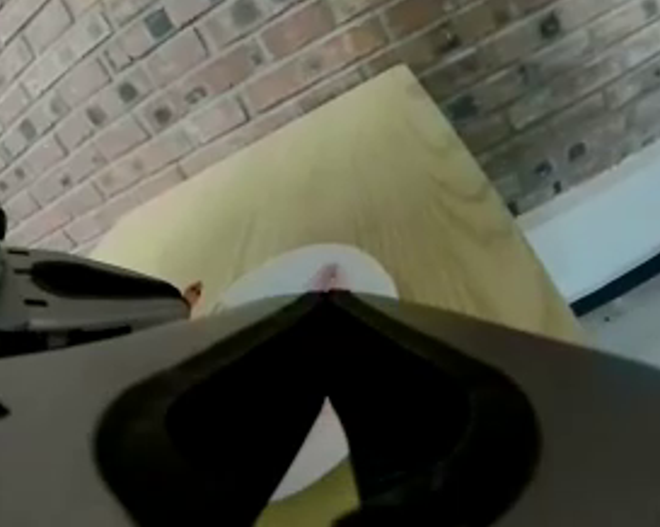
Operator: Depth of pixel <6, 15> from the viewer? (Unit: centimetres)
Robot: 40.5 cm
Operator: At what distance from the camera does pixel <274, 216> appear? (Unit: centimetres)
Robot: 34.2 cm
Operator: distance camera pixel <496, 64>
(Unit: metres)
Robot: 0.466 m
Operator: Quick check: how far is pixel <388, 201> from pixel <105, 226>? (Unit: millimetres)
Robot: 688 mm
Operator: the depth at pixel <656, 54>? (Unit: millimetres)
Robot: 437 mm
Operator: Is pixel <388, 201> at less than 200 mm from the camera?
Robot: No
